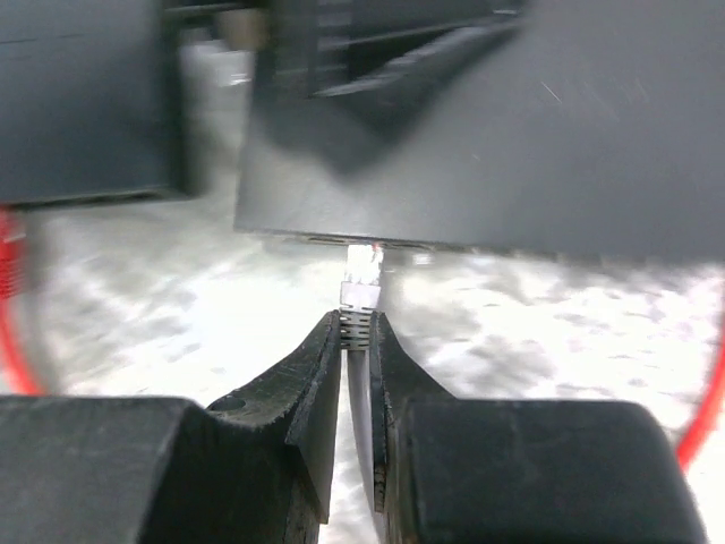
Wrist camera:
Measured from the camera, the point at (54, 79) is 0.153 m away.
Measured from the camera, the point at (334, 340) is 0.124 m away.
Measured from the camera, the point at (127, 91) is 0.151 m away.
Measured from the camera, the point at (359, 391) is 0.158 m away.
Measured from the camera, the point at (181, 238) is 0.175 m away.
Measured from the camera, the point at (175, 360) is 0.174 m away.
